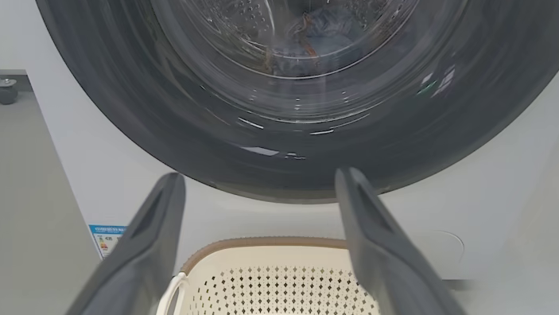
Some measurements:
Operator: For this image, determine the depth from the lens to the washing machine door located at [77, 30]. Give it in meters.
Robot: 0.346
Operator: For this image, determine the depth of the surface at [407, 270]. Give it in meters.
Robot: 0.078
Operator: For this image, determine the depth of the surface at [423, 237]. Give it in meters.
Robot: 0.547
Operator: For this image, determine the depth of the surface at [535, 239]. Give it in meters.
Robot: 0.724
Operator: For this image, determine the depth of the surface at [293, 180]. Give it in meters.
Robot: 0.434
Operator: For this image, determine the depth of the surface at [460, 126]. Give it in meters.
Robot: 0.396
